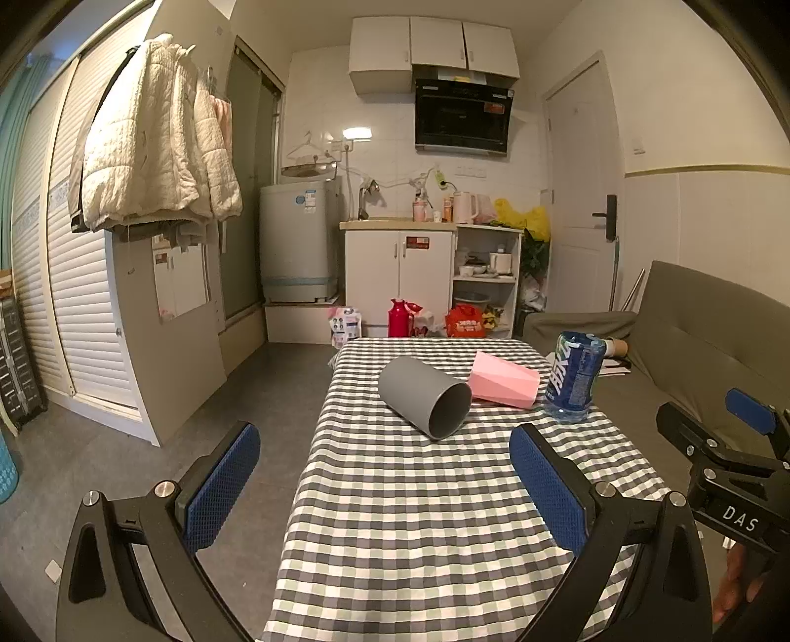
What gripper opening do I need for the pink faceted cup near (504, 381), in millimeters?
Approx. 58 mm

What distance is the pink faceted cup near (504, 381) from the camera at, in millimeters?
Approx. 373 mm

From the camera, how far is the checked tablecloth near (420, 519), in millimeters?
Approx. 224 mm

